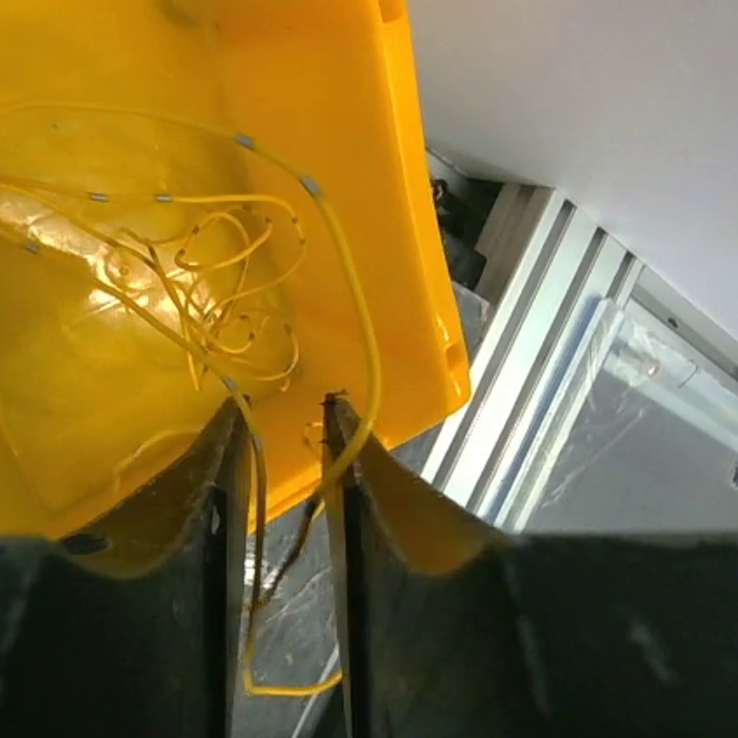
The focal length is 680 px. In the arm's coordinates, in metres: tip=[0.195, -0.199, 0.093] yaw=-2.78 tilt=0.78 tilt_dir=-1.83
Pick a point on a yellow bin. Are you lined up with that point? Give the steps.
Yellow bin: pixel (316, 70)
Where the gripper would land if lowered vertically: (161, 334)
Offset right in the image ≈ 0.026 m
Offset up in the image ≈ 0.074 m
Image right, in the arm's axes = (cos(yaw), sin(yaw)) = (cos(-2.78), sin(-2.78)) = (-0.935, -0.354)
Image up, in the arm's axes = (-sin(yaw), cos(yaw)) = (0.354, -0.935)
Move = offset right · image right + offset up · image up = 0.026 · (-0.935, -0.354) + 0.074 · (0.354, -0.935) = (0.002, -0.078) m
Goal = tip + move = (0.195, -0.199) + (0.002, -0.078) = (0.197, -0.277) m
Length of the move = √(0.002² + (-0.078)²) = 0.078 m
Lined up (within 0.02 m)? 0.078 ≥ 0.02, so no
